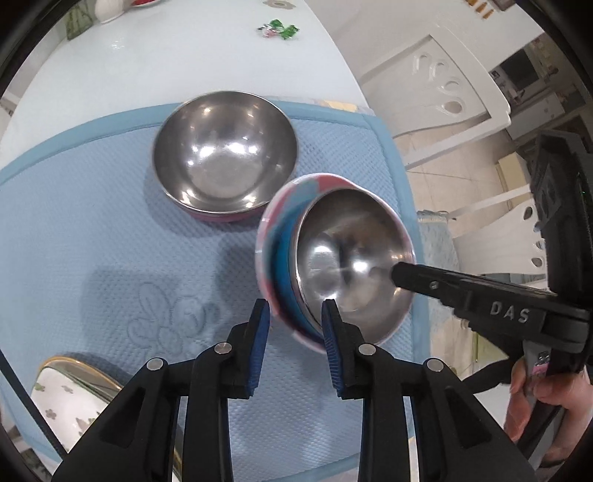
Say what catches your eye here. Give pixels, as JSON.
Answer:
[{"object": "pink-and-blue patterned bowl", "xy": [281, 207]}, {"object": "blue mat", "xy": [92, 230]}, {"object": "gold-rimmed flowered plate", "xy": [70, 400]}]

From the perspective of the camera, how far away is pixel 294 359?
0.686ft

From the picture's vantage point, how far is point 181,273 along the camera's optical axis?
0.192 meters

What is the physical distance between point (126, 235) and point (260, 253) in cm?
15.1

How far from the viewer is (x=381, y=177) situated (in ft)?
0.929

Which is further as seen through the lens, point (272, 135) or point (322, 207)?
point (272, 135)

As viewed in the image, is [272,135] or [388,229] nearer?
[388,229]

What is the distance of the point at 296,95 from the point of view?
0.892 feet

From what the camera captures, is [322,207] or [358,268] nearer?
[322,207]

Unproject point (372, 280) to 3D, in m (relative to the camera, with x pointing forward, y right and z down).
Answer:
(0.183, 0.066, 0.027)

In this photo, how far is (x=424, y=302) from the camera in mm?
278

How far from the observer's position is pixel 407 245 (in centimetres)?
17.6

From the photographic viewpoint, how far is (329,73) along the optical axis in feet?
1.006

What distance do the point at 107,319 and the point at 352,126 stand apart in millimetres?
379

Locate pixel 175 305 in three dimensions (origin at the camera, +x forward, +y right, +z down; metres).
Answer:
(0.185, -0.108, 0.052)

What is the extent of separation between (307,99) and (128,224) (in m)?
0.274

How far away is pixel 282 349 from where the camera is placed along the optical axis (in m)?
0.208

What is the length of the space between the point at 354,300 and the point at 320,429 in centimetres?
16.8
